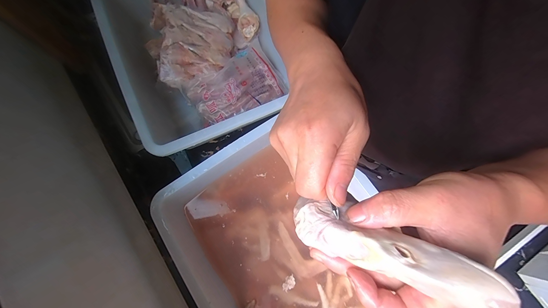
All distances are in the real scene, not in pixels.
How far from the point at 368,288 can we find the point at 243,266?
1.353ft

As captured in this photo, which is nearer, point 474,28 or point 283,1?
point 474,28

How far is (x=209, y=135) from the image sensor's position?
0.48 m

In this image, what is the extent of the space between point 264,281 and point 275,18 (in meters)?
0.50

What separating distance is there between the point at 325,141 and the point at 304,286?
46.6 centimetres

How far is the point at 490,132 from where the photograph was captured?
8.58 inches

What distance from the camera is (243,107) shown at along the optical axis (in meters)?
0.58

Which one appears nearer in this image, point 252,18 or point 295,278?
point 295,278

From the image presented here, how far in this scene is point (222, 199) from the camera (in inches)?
20.86

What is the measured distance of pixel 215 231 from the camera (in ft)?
1.70

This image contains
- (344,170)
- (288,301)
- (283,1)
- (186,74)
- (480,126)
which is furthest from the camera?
(186,74)

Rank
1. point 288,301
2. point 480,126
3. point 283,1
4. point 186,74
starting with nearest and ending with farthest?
point 480,126, point 283,1, point 288,301, point 186,74

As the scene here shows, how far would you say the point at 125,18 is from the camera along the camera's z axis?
1.956ft

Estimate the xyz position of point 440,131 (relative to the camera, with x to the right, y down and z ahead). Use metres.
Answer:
(0.183, -0.025, 0.259)

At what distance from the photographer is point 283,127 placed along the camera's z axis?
18.3 cm

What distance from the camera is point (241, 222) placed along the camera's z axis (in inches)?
20.85

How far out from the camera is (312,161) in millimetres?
166

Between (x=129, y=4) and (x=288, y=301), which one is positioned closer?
(x=288, y=301)

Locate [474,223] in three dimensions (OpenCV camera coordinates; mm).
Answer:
(127, 44, 149)

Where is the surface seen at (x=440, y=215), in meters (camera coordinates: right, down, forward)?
(0.107, 0.040, 0.151)

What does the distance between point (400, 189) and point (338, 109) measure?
68mm

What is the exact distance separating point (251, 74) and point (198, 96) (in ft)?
0.47

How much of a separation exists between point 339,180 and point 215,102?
0.48 m
